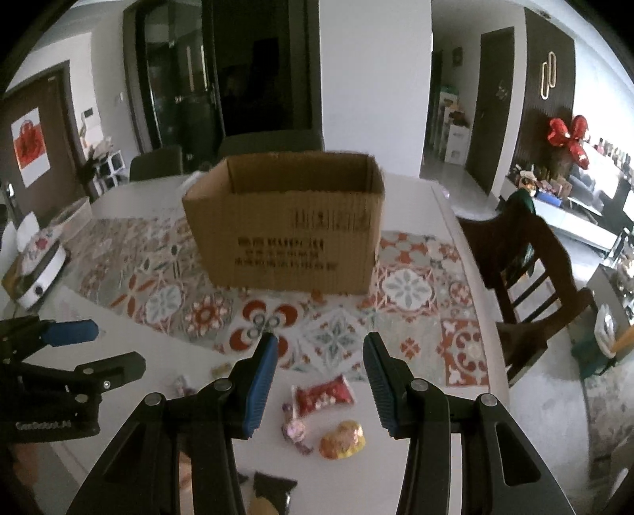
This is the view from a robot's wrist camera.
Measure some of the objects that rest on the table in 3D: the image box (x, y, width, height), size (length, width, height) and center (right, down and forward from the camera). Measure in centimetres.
1. yellow wrapped candy: [319, 420, 47, 40]; [4.3, 3.2, 1.7]; [2.3, 16.9, 17.7] cm
2. pink wrapped candy: [282, 403, 31, 52]; [5.2, 2.1, 1.6]; [-2.2, 16.2, 18.8] cm
3. red candy packet: [291, 374, 64, 44]; [5.9, 3.1, 1.9]; [0.4, 13.7, 21.4] cm

